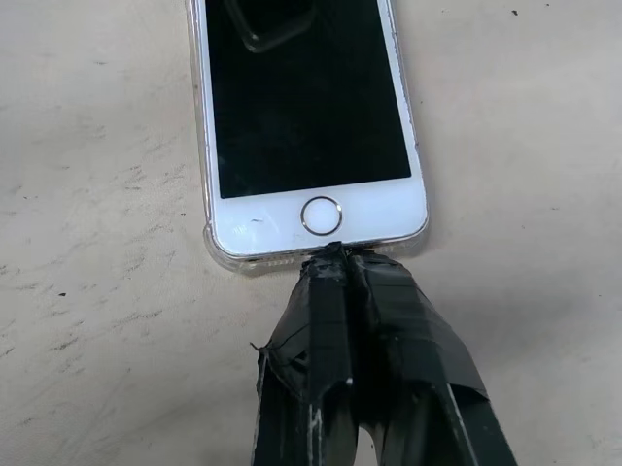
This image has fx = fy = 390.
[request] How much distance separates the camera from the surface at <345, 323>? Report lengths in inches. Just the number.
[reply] 2.5
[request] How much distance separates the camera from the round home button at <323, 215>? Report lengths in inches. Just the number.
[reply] 4.2
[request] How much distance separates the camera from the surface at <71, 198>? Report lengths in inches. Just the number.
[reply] 4.4
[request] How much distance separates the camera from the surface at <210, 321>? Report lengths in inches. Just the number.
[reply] 4.2
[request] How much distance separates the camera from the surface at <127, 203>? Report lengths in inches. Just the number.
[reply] 4.4
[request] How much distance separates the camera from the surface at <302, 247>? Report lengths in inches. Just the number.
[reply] 4.1
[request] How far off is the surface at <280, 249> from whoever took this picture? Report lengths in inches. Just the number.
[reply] 4.1
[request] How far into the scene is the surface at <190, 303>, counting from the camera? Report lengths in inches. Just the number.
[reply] 4.2
